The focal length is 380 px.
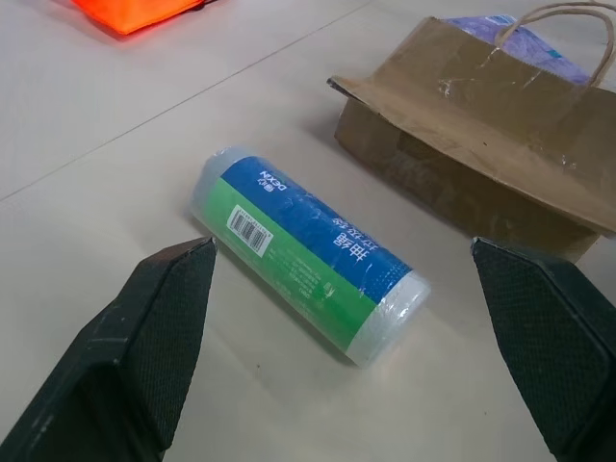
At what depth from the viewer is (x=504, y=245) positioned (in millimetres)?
87

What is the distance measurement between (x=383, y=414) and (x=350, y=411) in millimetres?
15

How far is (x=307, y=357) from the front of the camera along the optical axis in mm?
183

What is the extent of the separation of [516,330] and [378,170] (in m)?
0.20

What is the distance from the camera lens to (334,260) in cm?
17.8

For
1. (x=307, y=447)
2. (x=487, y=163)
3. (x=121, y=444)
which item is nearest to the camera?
(x=121, y=444)

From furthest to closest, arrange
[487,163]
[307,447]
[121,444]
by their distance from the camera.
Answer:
[487,163]
[307,447]
[121,444]

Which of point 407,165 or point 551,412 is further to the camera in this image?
point 407,165

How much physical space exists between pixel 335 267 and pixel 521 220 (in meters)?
0.14

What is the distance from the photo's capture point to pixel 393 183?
270 mm

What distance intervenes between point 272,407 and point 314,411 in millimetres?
19

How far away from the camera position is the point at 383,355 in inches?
7.33

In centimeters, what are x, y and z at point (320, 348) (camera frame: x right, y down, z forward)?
(0.6, 5.7, 18.6)

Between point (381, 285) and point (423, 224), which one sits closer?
point (381, 285)

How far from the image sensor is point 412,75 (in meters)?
0.30

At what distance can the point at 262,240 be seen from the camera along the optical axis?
0.19 metres

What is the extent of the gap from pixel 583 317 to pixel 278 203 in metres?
0.15

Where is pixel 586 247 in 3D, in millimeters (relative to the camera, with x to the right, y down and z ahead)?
(167, 9, 225)

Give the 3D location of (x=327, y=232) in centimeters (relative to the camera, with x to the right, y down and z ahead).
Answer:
(1.0, 0.0, 18.5)

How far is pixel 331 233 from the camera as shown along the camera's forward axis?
0.605 feet

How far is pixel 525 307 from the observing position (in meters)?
0.08

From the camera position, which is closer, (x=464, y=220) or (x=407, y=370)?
(x=407, y=370)

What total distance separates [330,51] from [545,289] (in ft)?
1.19
